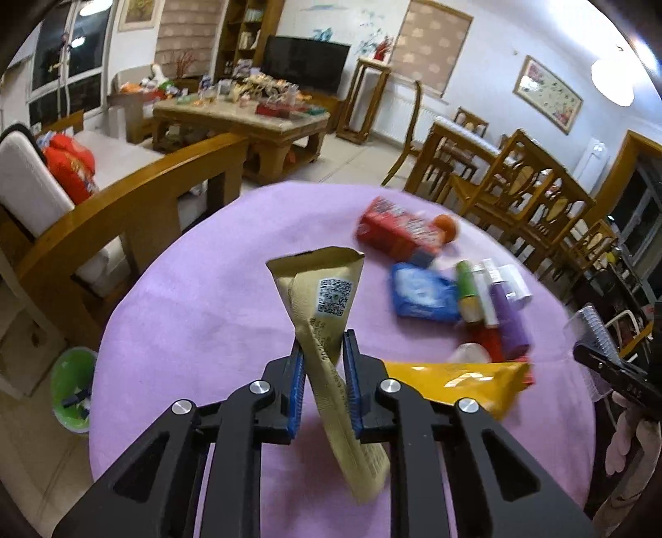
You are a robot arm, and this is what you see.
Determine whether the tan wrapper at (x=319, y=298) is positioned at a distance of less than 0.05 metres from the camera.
no

